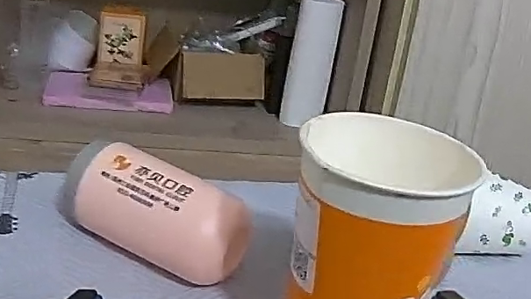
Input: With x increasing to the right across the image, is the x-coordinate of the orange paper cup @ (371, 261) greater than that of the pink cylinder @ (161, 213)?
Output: Yes.
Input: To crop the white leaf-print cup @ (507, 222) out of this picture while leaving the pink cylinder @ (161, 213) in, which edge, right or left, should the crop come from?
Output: Right.
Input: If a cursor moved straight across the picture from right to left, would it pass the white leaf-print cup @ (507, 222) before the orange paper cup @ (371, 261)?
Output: Yes.
